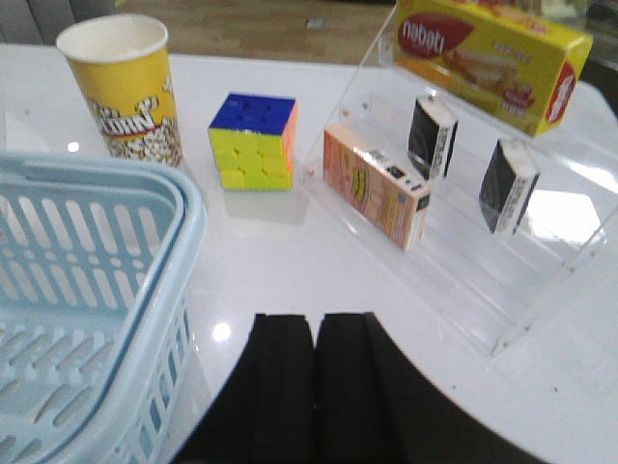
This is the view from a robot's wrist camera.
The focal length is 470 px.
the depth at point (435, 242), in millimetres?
543 millimetres

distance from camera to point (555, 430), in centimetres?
39.3 centimetres

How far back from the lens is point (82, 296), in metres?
0.436 metres

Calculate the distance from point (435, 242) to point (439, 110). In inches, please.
6.0 inches

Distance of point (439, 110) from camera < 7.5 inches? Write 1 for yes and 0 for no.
0

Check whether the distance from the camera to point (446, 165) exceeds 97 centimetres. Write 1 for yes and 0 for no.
0

